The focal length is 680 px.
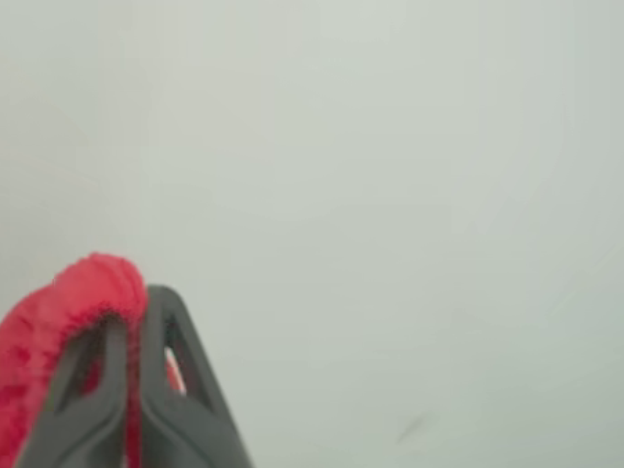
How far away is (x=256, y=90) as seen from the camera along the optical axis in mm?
534

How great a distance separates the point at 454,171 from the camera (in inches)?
20.63

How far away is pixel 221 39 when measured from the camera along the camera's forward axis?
20.82 inches

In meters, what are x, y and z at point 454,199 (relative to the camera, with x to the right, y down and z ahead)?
(0.093, -0.022, 0.528)

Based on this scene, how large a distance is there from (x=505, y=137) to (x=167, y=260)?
10.09 inches

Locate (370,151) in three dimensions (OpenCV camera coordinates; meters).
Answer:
(0.037, -0.057, 0.531)

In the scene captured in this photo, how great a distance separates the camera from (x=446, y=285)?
0.54 meters

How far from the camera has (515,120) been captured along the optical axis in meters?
0.51

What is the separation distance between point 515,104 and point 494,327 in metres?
0.15

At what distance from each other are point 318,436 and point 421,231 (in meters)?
0.18

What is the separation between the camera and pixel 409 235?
53.8 centimetres

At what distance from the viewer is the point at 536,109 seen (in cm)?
50.7

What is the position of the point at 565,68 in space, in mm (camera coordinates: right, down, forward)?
(147, -98, 500)

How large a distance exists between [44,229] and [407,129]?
307 millimetres

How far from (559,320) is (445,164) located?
0.436 ft

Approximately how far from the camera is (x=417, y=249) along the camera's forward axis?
0.54 meters

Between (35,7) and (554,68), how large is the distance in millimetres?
374

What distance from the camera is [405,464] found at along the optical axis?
570 mm
